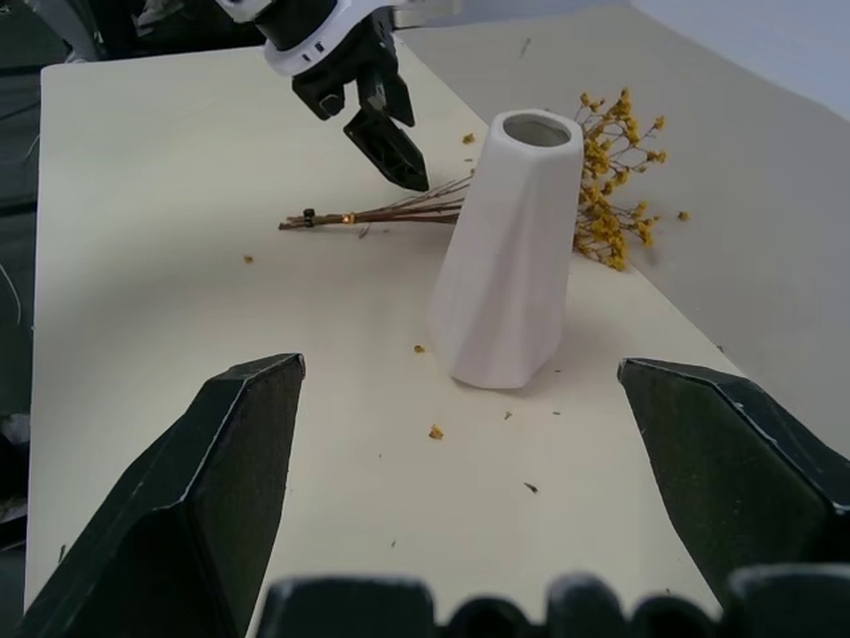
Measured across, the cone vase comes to 60 mm.
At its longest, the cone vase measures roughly 150 mm.
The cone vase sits 247 mm from the camera.
